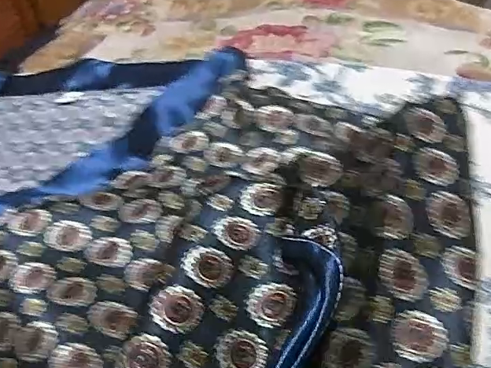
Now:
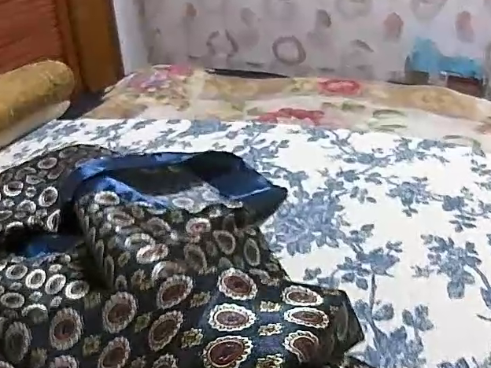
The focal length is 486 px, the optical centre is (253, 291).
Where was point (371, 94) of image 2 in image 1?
[360, 5]
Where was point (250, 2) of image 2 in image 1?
out of view
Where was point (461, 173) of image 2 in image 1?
out of view
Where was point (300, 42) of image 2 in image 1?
out of view
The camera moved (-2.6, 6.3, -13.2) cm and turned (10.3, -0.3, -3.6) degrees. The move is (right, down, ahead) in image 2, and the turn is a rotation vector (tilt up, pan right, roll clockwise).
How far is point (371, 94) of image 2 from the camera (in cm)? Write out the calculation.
Same point in image 1: (360, 5)
Lens distortion: too large to triangulate
Depth ~ 126.1 cm
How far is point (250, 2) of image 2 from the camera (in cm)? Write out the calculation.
Same point in image 1: out of view, so can't triangulate
Depth ~ 185.3 cm
